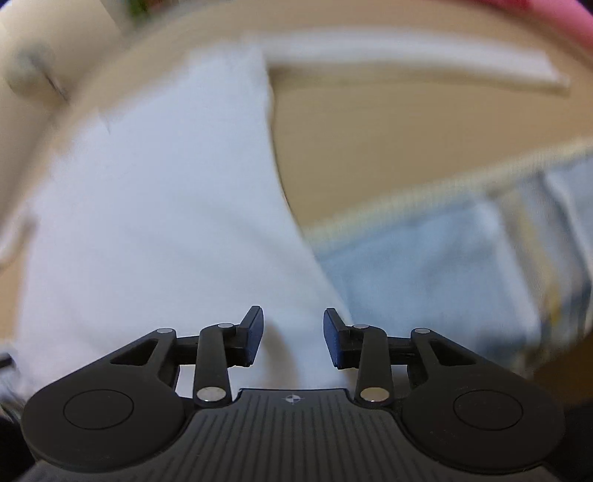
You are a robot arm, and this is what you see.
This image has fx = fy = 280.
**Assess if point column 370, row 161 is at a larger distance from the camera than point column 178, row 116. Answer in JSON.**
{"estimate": false}

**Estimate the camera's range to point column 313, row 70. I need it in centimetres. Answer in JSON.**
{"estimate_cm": 33.3}

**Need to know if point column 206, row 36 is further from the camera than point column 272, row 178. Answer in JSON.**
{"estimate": true}

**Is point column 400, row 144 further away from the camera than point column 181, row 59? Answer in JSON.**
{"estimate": false}

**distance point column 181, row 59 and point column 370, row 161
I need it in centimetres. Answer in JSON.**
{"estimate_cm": 59.3}

